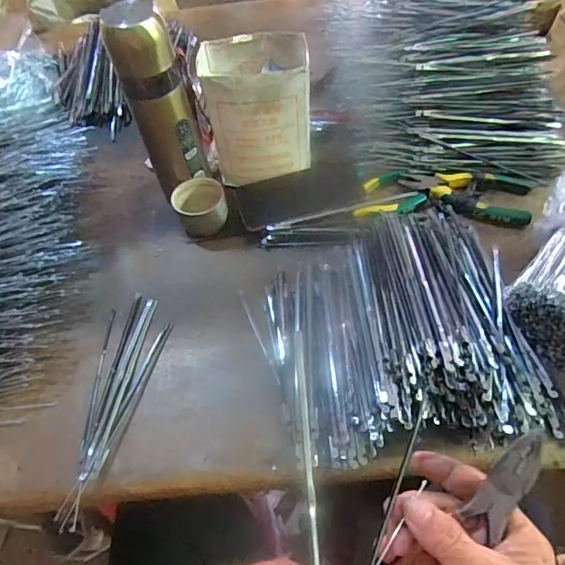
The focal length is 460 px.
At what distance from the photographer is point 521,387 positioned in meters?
0.386

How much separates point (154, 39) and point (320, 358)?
1.129ft

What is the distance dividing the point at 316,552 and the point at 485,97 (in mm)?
565

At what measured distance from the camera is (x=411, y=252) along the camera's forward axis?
18.14 inches

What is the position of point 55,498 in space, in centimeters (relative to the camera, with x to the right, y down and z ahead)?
(-20.7, 19.7, 41.9)

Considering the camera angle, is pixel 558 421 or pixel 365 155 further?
pixel 365 155

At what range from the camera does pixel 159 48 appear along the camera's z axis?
445mm

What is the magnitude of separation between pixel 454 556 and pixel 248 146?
1.487 feet

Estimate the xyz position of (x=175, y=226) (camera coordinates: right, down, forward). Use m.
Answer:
(-0.137, -0.072, 0.584)

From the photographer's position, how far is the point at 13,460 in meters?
0.438

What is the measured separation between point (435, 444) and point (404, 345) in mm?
114

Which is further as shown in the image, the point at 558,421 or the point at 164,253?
the point at 164,253

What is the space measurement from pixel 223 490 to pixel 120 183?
43.2cm

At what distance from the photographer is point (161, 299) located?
1.730 feet

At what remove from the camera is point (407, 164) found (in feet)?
1.922

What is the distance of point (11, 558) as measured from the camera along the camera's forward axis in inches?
37.02

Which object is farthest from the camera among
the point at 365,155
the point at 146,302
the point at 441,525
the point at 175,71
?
the point at 365,155

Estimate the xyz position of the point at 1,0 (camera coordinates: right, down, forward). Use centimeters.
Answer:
(-68.4, -68.8, 111.7)

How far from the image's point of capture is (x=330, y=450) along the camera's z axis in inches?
15.74

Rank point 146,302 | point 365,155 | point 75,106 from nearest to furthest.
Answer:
point 146,302 → point 365,155 → point 75,106

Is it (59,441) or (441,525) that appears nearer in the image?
(441,525)

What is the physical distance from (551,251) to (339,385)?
0.782 feet

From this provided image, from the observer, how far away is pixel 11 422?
45.9cm
